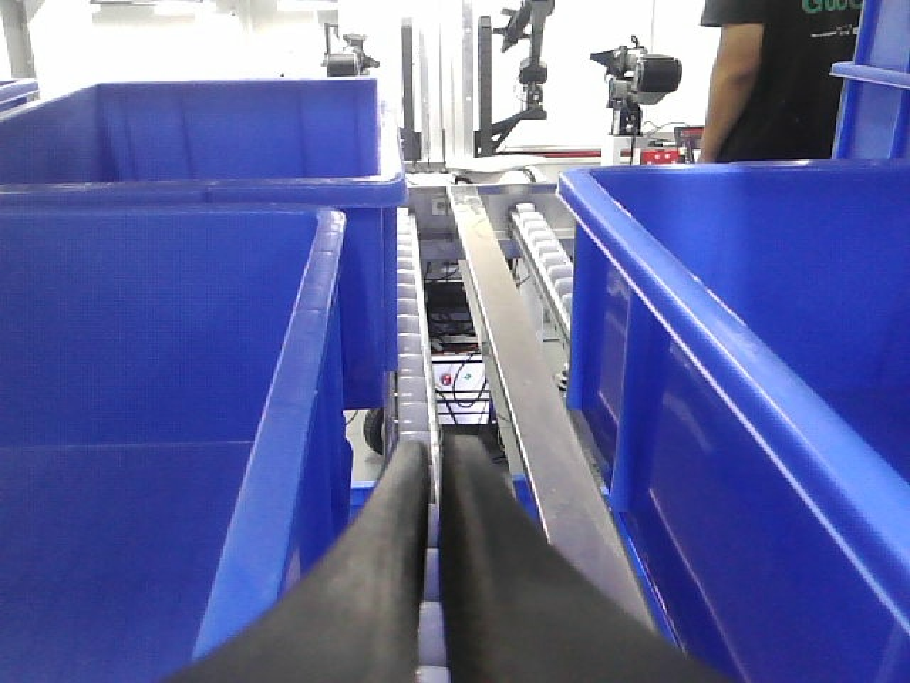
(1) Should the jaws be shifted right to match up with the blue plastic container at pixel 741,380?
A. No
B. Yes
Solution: B
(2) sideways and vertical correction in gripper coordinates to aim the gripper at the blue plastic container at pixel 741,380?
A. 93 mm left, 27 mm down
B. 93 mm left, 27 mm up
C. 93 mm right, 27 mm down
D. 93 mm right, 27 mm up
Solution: C
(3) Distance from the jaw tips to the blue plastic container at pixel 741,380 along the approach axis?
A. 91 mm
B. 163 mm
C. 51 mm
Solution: A
